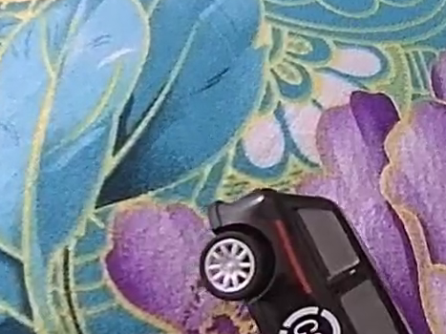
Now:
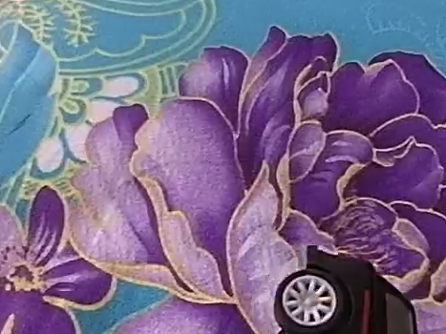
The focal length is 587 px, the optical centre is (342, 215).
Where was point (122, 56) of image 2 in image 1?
[353, 18]
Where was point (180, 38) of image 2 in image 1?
[423, 14]
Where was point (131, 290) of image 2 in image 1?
out of view
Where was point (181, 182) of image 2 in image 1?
out of view
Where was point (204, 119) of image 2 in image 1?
out of view
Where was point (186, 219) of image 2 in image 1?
out of view
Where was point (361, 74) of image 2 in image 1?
out of view
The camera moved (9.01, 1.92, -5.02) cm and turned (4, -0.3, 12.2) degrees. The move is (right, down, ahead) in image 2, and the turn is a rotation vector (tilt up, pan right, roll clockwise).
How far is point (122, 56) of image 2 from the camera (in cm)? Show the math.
In image 1: (353, 18)
Lens distortion: too large to triangulate
Estimated depth ≈ 24.2 cm
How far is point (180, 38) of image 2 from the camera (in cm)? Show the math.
In image 1: (423, 14)
Lens distortion: too large to triangulate
Estimated depth ≈ 25.4 cm
